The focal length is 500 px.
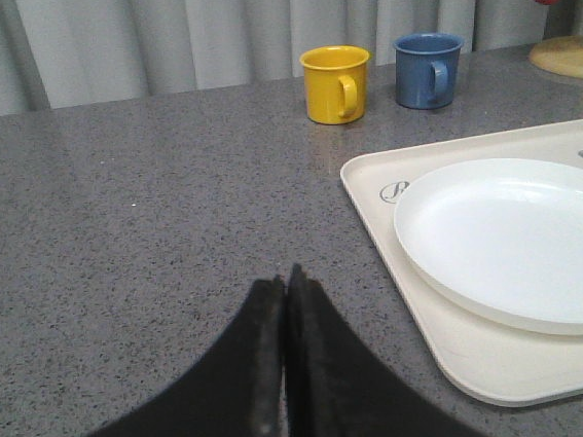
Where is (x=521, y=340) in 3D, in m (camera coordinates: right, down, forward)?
(0.132, 0.070, 0.296)

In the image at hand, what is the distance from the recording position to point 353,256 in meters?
0.37

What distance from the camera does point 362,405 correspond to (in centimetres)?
6.8

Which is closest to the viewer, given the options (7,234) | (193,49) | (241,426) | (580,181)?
(241,426)

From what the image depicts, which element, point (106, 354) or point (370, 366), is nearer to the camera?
point (370, 366)

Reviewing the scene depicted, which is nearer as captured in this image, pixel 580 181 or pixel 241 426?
pixel 241 426

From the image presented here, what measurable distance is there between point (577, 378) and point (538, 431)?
0.138 feet

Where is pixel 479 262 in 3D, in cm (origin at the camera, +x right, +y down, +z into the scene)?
(13.0, 3.0, 35.1)

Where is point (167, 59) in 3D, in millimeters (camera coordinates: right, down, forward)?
(-169, -216, 678)

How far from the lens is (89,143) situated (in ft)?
1.88

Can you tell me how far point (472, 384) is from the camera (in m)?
0.28

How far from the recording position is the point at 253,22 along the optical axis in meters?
0.67

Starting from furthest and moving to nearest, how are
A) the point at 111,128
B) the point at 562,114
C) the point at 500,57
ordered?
the point at 500,57
the point at 111,128
the point at 562,114

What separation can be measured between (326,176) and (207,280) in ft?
0.55

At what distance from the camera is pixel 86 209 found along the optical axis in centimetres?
45.5

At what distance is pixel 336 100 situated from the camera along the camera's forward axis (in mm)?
546

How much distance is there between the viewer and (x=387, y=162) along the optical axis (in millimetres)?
475

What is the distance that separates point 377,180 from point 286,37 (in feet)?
1.08

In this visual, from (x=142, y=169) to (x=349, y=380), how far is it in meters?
0.47

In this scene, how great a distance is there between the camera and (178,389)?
0.07m

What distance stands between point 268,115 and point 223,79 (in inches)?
5.17

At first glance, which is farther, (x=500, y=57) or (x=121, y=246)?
(x=500, y=57)

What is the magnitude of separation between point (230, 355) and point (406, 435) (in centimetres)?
3.2
